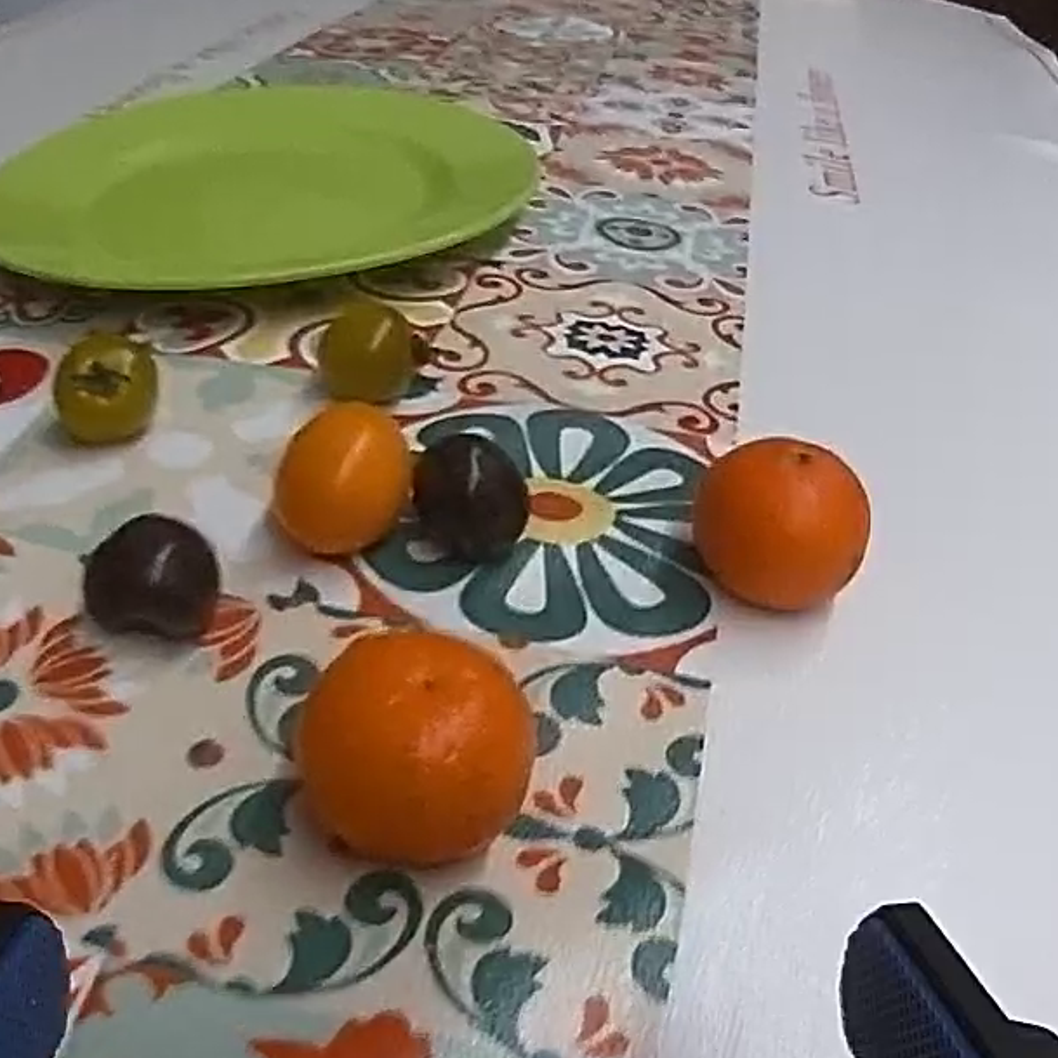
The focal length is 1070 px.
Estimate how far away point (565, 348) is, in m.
0.316
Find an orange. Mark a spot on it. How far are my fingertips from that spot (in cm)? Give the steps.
Where the fingertips would meet: pixel (465, 900), depth ≈ 12.9 cm
Orange: pixel (417, 746), depth ≈ 16.7 cm
Forward = object depth − fingertip depth = 16.7 − 12.9 = 3.8 cm
Right of the fingertips ≈ -0.7 cm
Down from the fingertips ≈ -1.4 cm
Distance = √(forward² + right² + down²) = √(3.8² + (-0.7)² + (-1.4)²) = 4.1 cm
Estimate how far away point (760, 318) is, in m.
0.340
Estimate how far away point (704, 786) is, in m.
0.198
